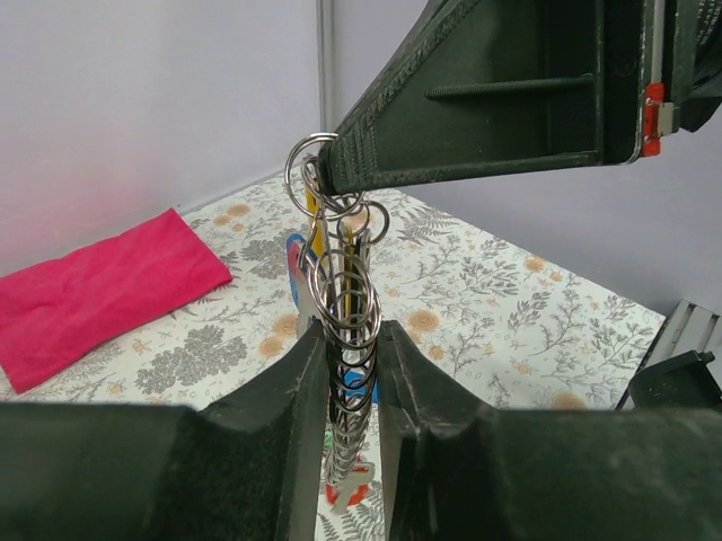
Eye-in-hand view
Q: Is the surface at (531, 51) nearer to the point the photo was taken from than the surface at (439, 203)? Return JSON.
A: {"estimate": true}
Q: Find the real distance, not the image one, between the surface at (485, 380) and the surface at (688, 246). Answer in mm. Return JSON.
A: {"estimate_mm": 362}
Q: What is the depth value of the surface at (431, 377)? Answer in mm. Return JSON.
A: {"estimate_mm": 94}
Q: Check whether the distance from the camera to the surface at (75, 201) exceeds 1400 mm. Return JSON.
A: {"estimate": false}
Q: how far away is the surface at (485, 380) from the camera in this shot
Answer in mm. Return JSON.
A: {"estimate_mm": 524}
Q: Is it the surface at (688, 246) or the surface at (282, 202) that's farther from the camera? Return JSON.
A: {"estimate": "surface at (282, 202)"}
Q: What's the distance between the surface at (431, 377) and the surface at (531, 51)? Answer in mm. Return JSON.
A: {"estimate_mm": 101}
